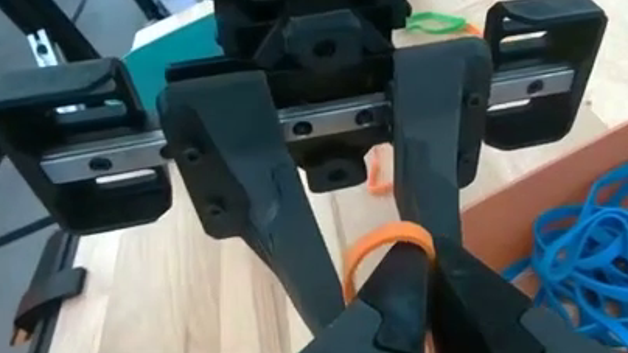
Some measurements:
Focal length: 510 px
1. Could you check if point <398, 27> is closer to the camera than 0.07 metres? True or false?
false
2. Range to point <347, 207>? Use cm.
about 35.6 centimetres
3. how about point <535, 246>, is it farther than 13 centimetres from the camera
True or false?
true
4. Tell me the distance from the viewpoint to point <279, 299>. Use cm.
about 32.9 centimetres
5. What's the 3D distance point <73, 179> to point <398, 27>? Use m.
about 0.109 metres
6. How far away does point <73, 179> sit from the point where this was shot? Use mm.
about 159 millimetres
